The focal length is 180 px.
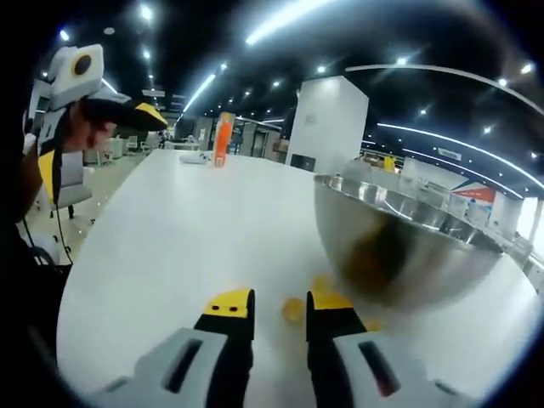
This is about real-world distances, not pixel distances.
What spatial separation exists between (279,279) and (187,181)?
0.37 meters

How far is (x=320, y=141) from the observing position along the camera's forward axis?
2944 millimetres

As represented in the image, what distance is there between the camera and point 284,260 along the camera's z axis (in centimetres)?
18.6

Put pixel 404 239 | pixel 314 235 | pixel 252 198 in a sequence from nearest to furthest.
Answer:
1. pixel 404 239
2. pixel 314 235
3. pixel 252 198

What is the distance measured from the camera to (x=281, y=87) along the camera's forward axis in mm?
3938

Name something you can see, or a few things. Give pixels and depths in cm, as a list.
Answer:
- smooth white tabletop [170, 229]: 18.8 cm
- small round yellow candy [292, 309]: 12.1 cm
- shiny round bowl [399, 255]: 6.3 cm

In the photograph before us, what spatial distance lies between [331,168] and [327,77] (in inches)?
71.52

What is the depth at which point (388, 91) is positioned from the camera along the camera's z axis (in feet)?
8.83

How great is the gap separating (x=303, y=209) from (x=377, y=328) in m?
0.29

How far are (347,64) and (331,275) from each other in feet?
11.68

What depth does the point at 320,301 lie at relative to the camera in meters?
0.09

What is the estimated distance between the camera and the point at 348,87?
2.67 meters

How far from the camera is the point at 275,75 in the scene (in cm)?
334.6

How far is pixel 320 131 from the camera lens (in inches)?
115.05

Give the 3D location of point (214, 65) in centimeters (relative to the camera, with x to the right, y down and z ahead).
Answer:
(-151.6, -325.0, 301.5)

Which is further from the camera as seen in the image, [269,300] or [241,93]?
[241,93]

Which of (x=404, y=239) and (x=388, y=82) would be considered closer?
(x=404, y=239)

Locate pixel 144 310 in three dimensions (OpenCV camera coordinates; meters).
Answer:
(-0.092, 0.072, 0.080)
